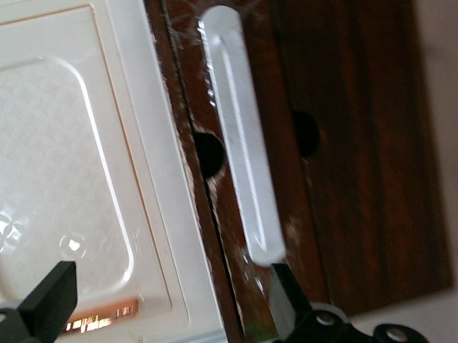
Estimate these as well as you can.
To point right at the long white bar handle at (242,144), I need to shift 49 millimeters to the right and 38 millimeters up.
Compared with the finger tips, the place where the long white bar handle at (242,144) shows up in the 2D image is higher.
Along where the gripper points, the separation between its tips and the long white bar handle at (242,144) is 91 millimeters.
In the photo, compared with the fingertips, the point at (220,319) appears lower.
